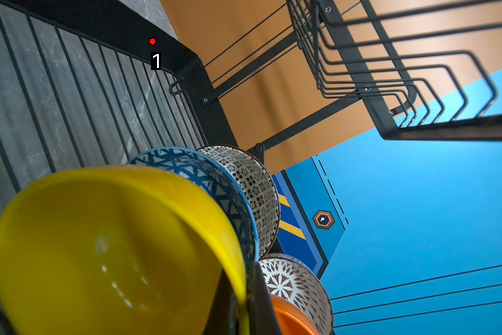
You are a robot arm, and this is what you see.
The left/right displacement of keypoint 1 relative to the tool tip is 4.7 inches to the left.
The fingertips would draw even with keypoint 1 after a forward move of 8.7 inches.
